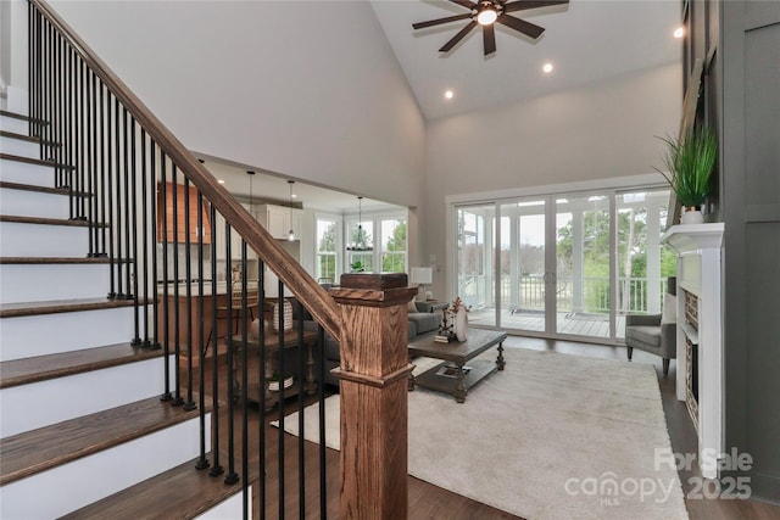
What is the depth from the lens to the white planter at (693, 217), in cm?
225.2
